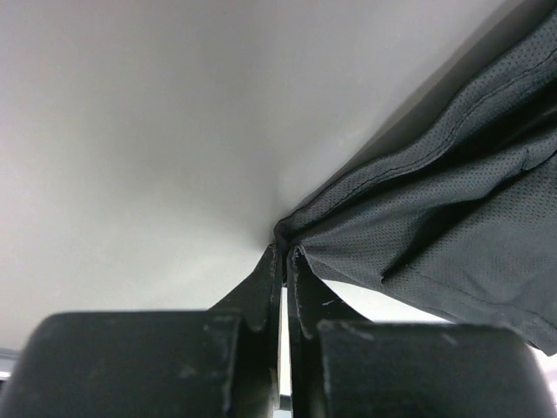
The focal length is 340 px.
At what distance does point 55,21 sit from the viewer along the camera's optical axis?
75 millimetres

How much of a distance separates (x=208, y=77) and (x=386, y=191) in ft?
0.241

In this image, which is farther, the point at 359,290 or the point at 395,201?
the point at 359,290

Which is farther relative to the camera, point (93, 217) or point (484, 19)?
point (93, 217)

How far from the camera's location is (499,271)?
0.153 meters

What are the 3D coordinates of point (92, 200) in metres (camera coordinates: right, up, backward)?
(-0.066, 0.003, -0.117)

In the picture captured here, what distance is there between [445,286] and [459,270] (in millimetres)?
12

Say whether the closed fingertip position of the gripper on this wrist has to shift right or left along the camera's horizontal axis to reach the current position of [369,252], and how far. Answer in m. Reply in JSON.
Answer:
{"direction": "right", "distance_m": 0.036}

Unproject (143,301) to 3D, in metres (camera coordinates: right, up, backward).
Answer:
(-0.071, -0.047, -0.172)

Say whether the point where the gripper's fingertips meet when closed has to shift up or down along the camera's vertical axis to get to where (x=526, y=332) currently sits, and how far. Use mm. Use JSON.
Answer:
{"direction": "down", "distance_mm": 55}

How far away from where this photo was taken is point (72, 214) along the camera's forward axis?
0.395 feet

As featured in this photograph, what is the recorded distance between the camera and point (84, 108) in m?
0.091

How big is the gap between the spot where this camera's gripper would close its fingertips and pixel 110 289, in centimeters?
8.6

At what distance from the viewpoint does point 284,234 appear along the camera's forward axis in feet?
0.463

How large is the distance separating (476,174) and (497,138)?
0.045 feet

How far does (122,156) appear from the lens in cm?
10.5

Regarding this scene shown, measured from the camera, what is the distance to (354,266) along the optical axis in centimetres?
14.9

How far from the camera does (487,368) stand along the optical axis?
0.030 metres

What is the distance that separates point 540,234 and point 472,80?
76mm

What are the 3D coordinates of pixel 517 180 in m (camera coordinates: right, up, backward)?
(0.082, 0.010, -0.117)

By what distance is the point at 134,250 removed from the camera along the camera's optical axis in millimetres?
140

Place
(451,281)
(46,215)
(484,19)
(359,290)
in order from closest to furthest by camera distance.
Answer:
1. (484,19)
2. (46,215)
3. (451,281)
4. (359,290)

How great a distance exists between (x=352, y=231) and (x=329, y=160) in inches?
1.34

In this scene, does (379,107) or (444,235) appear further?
(444,235)

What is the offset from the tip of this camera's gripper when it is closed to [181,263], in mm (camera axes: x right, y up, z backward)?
(-46, -5, -2)

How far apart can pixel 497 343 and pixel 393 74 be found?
0.081 metres

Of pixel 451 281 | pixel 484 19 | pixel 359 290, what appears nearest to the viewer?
pixel 484 19
